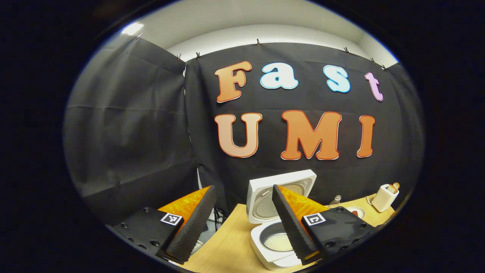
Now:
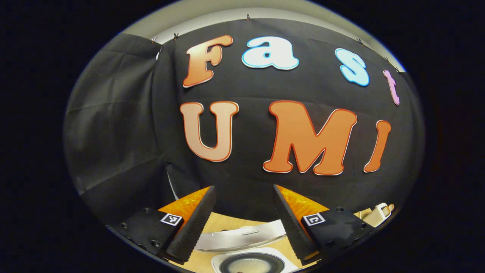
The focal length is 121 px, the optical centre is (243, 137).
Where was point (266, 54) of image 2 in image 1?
[277, 78]
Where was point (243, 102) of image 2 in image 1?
[264, 113]
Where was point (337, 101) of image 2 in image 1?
[325, 106]
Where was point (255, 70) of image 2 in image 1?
[270, 90]
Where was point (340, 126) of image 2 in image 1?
[329, 123]
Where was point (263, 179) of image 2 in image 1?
[281, 166]
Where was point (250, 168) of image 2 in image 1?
[271, 159]
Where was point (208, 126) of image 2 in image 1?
[240, 131]
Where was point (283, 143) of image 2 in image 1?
[292, 138]
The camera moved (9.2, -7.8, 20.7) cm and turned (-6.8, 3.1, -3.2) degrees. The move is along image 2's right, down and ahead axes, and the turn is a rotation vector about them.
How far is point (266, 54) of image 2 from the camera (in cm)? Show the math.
Match in image 1: (277, 78)
Lens distortion: too large to triangulate
Estimated depth ≈ 36.6 cm
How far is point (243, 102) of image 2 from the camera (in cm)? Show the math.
Match in image 1: (264, 113)
Lens distortion: too large to triangulate
Estimated depth ≈ 42.4 cm
